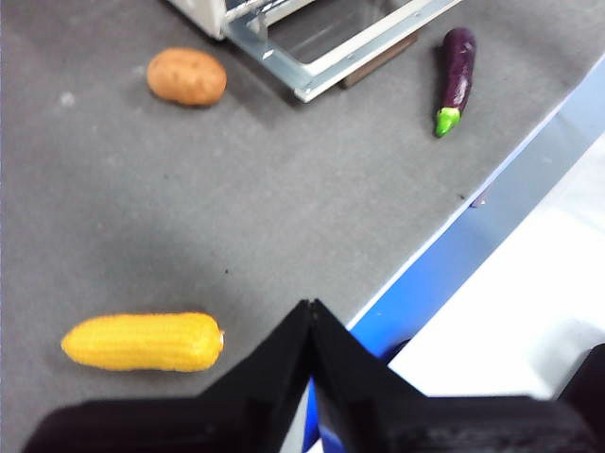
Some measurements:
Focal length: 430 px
The lateral correction needed for the potato is to the left.
Depth aside, aligning with the corn cob needs a move of 13.5 cm left and 13.9 cm down.
